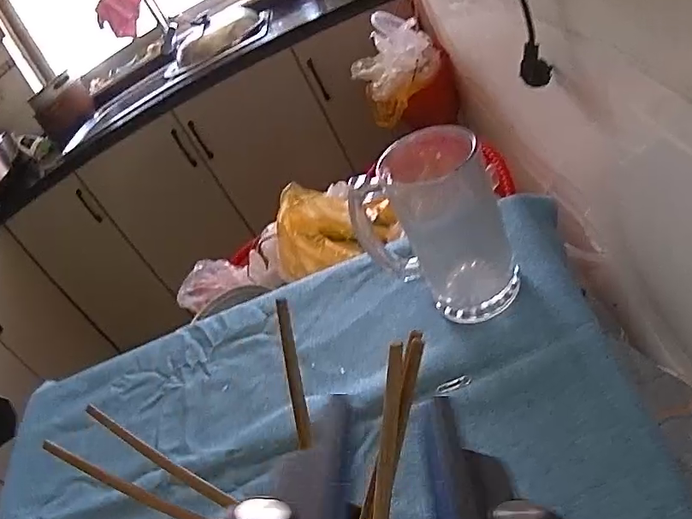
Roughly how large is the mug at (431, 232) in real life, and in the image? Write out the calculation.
Physical size: about 16.7 cm
Endpoints: (400, 140), (462, 323)
Size in the image = sqrt((462 - 400)^2 + (323 - 140)^2) = 193 px
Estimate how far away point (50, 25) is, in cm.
154.8
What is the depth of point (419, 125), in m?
1.204
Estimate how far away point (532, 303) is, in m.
0.435
